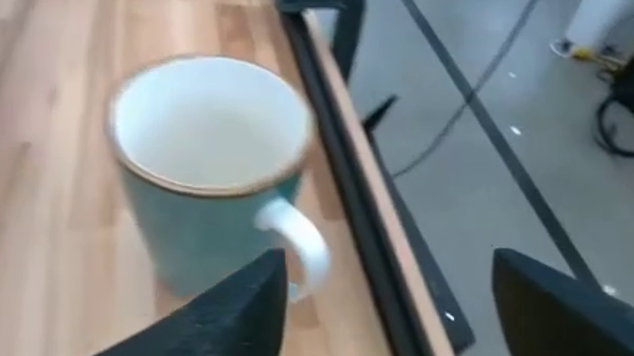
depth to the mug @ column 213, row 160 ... 207 mm
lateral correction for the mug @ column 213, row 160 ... left
